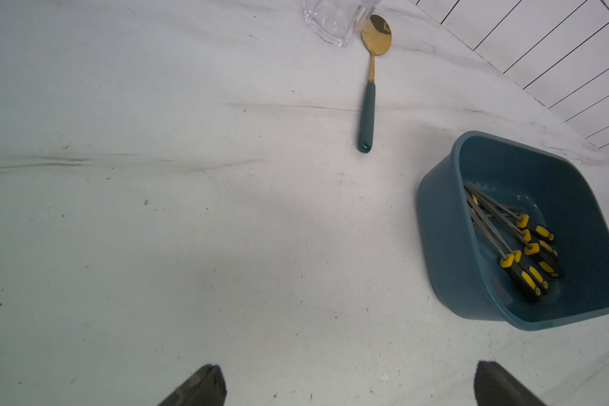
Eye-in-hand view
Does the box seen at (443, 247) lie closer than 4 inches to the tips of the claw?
no
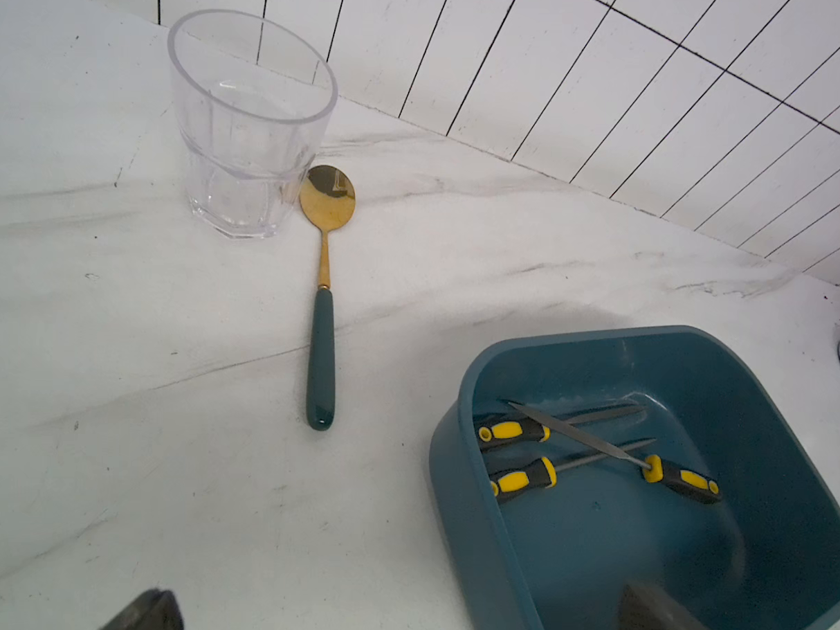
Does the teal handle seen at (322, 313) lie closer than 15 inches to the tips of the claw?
yes
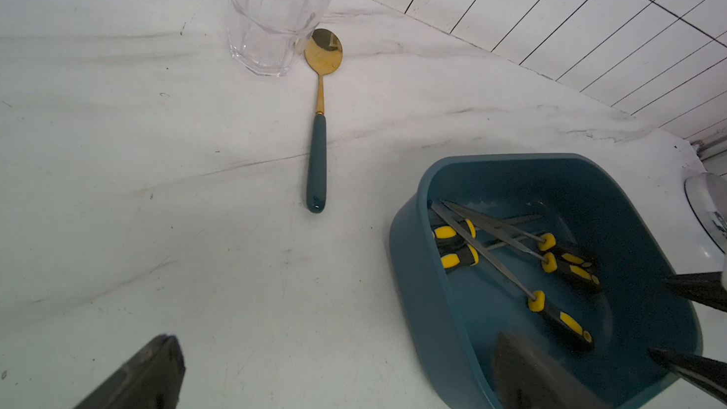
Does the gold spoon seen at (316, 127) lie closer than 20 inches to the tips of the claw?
yes
